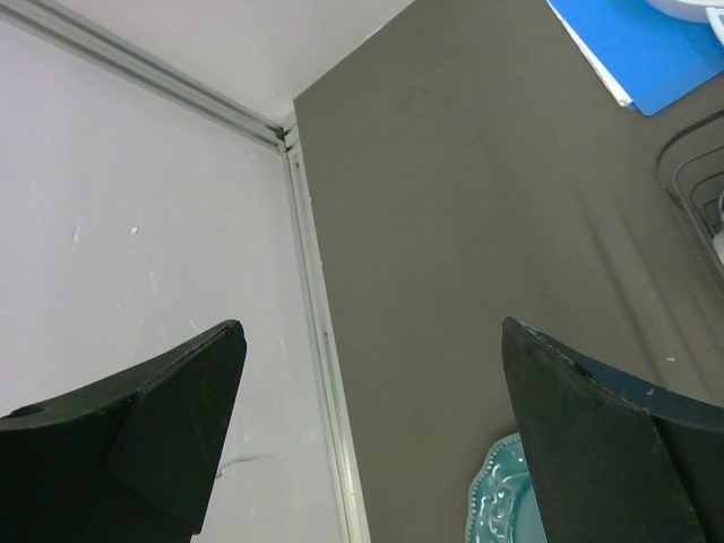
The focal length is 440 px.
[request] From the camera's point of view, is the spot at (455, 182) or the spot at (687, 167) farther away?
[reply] the spot at (455, 182)
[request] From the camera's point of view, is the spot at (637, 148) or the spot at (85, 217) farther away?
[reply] the spot at (85, 217)
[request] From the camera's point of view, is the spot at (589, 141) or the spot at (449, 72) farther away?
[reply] the spot at (449, 72)
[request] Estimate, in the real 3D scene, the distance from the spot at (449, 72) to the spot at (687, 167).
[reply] ~26.0 cm
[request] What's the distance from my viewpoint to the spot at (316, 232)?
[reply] ~57.7 cm
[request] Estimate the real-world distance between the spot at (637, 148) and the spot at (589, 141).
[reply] ~3.9 cm
